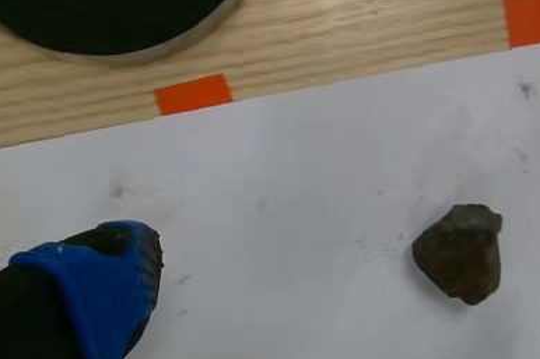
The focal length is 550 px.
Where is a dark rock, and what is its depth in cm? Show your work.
Position in the image: (455, 250)
Edges: (435, 283), (501, 223)
Apparent size = √((501 - 435)² + (283 - 223)²) = 89 px
Physical size ≈ 2.4 cm
Depth = focal length × physical size / apparent size = 550 × 2.4 / 89 = 14.8 cm
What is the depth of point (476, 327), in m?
0.167
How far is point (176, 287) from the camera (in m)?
0.157
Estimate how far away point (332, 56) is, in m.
0.156
